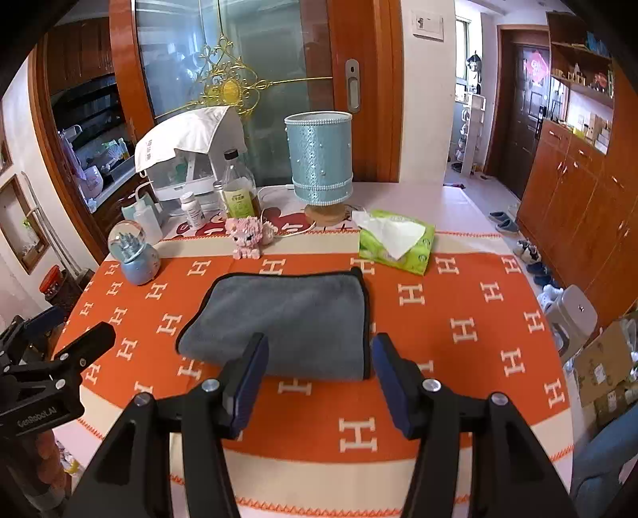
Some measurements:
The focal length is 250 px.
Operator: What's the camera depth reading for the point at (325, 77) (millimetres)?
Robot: Roughly 512 mm.
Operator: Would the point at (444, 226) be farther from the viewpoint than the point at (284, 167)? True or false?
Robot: False.
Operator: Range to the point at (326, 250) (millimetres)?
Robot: That's 496 mm.
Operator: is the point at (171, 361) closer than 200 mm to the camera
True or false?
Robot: False.
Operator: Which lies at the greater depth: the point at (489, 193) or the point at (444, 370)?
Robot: The point at (489, 193) is further.
